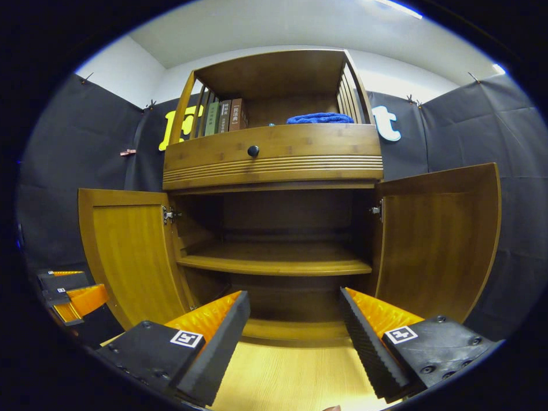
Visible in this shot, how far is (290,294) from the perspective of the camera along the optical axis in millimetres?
795

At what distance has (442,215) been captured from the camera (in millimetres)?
160

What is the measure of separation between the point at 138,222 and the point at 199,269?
1.103 ft

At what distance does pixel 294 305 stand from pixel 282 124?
3.074ft

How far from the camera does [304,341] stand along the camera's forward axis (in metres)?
0.46

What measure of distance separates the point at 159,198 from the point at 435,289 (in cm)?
61.9

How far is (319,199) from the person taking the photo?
0.76m

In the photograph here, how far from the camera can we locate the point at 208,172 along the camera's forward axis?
0.42 metres

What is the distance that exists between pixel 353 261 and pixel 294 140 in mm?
380

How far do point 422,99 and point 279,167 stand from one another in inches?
58.54

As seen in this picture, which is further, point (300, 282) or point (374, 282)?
point (300, 282)

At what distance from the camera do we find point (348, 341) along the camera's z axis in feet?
1.45

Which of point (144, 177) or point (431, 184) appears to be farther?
point (144, 177)

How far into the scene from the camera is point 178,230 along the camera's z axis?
1.719ft

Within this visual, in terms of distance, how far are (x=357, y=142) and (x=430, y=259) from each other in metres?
0.30

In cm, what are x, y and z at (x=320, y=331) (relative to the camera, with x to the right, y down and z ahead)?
(15.1, 50.0, 49.5)

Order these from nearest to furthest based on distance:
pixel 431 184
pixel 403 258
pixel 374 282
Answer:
pixel 431 184 < pixel 403 258 < pixel 374 282

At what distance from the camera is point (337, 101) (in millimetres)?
767

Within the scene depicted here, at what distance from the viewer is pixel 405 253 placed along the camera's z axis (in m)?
0.24

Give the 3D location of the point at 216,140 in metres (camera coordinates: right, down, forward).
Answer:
(-0.145, -0.182, 0.419)

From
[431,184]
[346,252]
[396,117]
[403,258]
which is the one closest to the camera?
[431,184]

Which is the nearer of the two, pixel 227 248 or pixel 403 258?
pixel 403 258

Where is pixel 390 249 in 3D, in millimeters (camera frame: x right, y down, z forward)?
(223, 97, 298)
